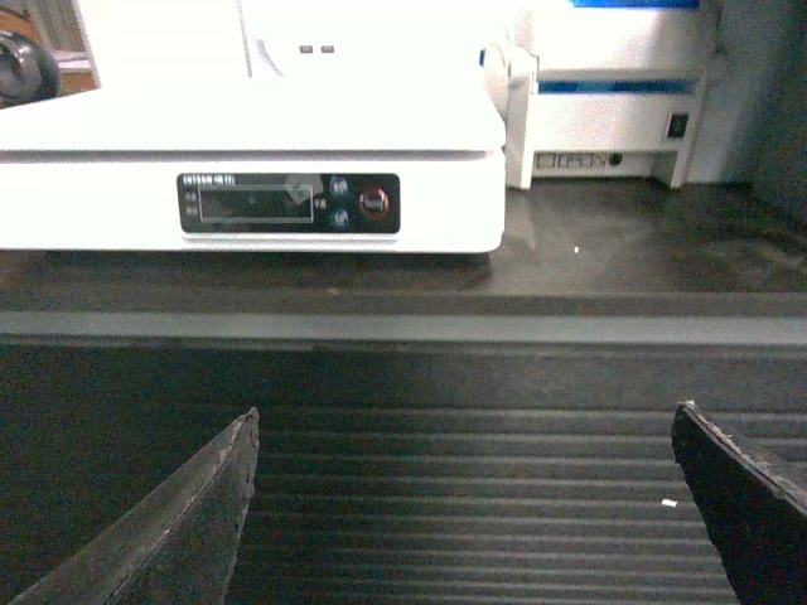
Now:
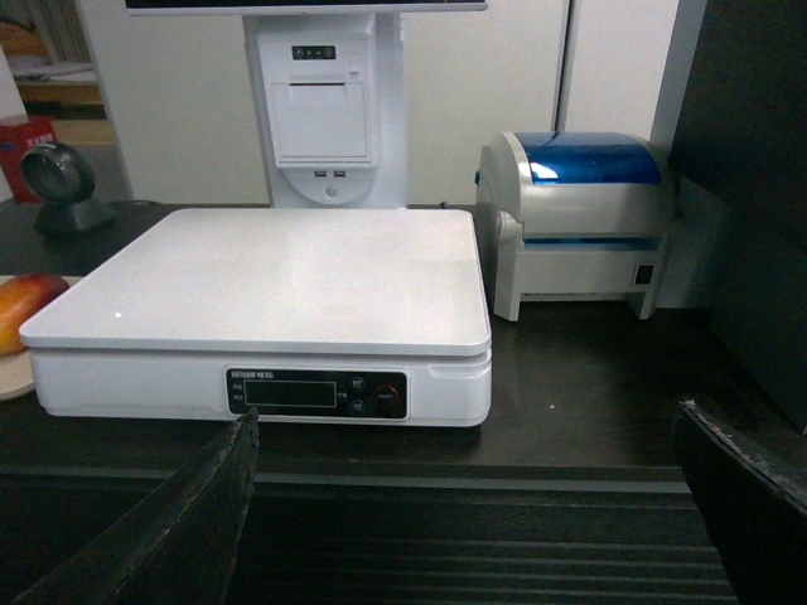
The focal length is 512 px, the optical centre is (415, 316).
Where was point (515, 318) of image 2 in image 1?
[527, 185]
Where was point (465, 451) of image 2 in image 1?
[473, 284]
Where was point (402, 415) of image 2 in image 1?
[395, 229]
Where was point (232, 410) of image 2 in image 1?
[185, 229]
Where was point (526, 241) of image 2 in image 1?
[541, 84]
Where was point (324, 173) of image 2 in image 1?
[311, 48]
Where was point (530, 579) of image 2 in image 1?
[551, 458]
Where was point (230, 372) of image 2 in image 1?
[181, 178]
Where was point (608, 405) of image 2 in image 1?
[643, 249]
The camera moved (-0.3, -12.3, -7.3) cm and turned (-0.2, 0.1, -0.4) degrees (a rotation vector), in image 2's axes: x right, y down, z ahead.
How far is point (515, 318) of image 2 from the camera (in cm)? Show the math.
In image 1: (527, 185)
Lens distortion: small
With the camera's turn undone = (527, 185) rotated by (0.2, -0.1, 0.4) degrees = (527, 184)
Disparity in y = 184 - 318 = -134 px
Pixels from centre = 184 - 316 = -132 px
Depth = (focal length * move down - pixels from centre * move ahead) / disparity = (512 * (-12.3) - (-132) * (-7.3)) / (-134) = (-6297.6 - 963.6) / (-134) = -7261.2 / (-134) = 54.2 cm
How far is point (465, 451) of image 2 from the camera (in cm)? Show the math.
In image 1: (473, 284)
Lens distortion: small
With the camera's turn undone = (473, 284) rotated by (0.2, -0.1, 0.4) degrees = (472, 283)
Disparity in y = 283 - 451 = -168 px
Pixels from centre = 283 - 316 = -33 px
Depth = (focal length * move down - pixels from centre * move ahead) / disparity = (512 * (-12.3) - (-33) * (-7.3)) / (-168) = (-6297.6 - 240.9) / (-168) = -6538.5 / (-168) = 38.9 cm
